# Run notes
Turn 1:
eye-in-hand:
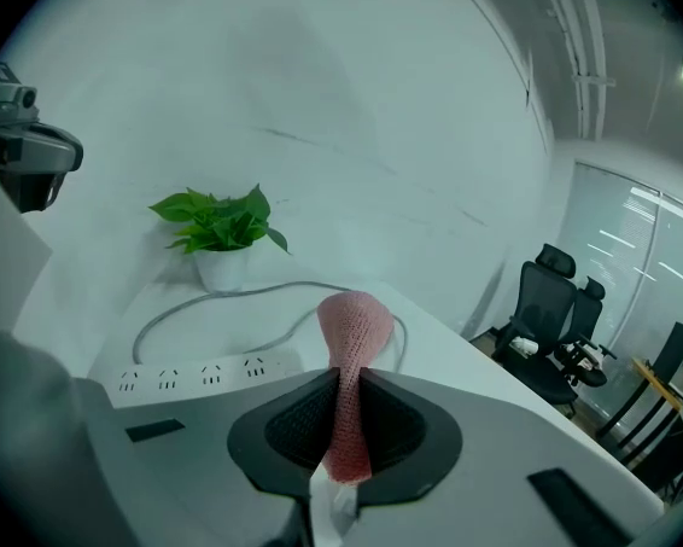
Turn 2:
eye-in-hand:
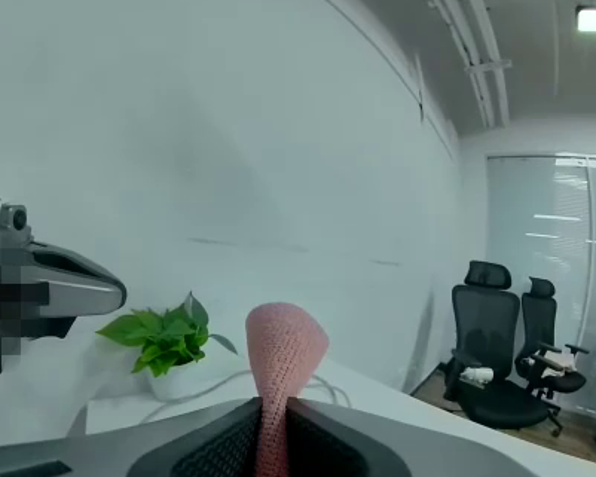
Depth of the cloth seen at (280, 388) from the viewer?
Somewhere near 8.7 centimeters.

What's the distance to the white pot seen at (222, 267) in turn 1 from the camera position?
Roughly 27.8 centimeters.

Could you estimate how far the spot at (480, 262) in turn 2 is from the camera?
130.9 centimeters.

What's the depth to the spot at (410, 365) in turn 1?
24.7 centimeters or so.

